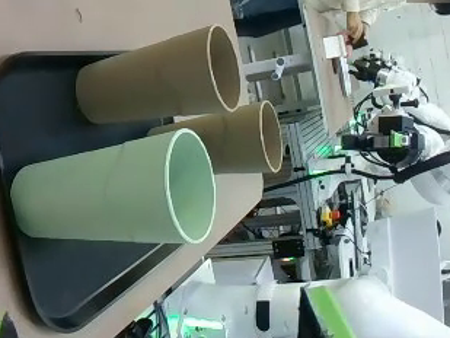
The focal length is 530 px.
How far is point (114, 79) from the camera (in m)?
0.52
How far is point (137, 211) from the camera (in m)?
0.37
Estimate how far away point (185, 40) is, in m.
0.49
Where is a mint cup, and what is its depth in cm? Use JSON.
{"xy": [144, 191], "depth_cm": 36.3}
